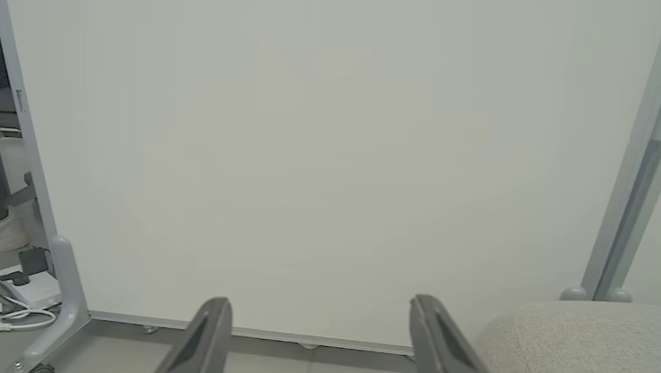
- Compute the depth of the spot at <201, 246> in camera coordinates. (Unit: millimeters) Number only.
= 771
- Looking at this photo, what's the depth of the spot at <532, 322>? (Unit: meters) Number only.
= 0.44
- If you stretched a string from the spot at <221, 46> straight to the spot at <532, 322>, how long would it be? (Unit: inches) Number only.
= 21
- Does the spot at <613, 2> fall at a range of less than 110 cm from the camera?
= yes
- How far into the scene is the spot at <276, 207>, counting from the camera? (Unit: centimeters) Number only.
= 73
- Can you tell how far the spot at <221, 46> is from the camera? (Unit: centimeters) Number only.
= 66
